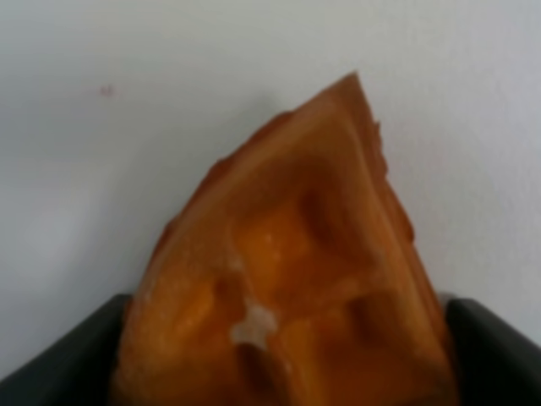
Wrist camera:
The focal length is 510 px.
Quick check: how far is the point at (522, 352) from the point at (23, 190) in millimeters? Tell me briefly.
Answer: ~113mm
Measure how far the point at (160, 362) and the point at (266, 80) are from each other. Report lengths in millimeters. Tell me briefly.
Answer: Best guess: 72mm.
For my depth test, please say which of the point at (522, 352) and the point at (54, 211) is the farther object. Answer in a sentence.
Answer: The point at (54, 211) lies farther out.
depth of the point at (266, 80)
Report lengths in millimeters. Tell me briefly.
Answer: Estimated at 124mm.
does the point at (23, 190) sit closer to the lens than the point at (166, 349) does
(Y/N)
Answer: N
What is the distance between the camera and the point at (272, 23) in millimeters? Tell me briefly.
Answer: About 123mm from the camera.
